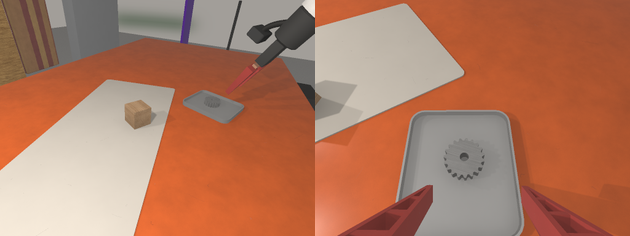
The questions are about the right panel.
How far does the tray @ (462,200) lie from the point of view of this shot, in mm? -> 196 mm.
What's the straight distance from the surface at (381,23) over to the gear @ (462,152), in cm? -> 35.4 cm.
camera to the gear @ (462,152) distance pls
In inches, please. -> 8.3 in.
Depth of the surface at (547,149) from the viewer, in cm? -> 23.7 cm.
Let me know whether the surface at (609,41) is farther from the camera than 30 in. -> No.
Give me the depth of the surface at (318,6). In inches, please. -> 16.2 in.
